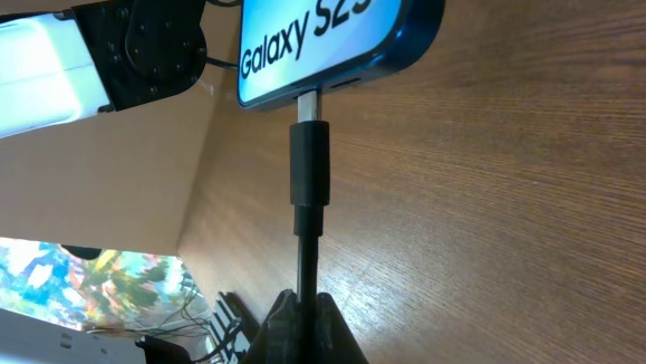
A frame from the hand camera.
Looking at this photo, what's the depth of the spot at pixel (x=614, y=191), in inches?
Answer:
It's about 7.9 inches away.
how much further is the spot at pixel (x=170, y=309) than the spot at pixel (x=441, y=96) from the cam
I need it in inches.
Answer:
86.9 inches, approximately.
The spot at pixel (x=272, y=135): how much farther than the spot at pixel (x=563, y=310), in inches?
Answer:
Just about 13.6 inches.
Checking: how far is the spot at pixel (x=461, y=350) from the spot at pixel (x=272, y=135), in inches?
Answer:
Around 15.5 inches, point to point.
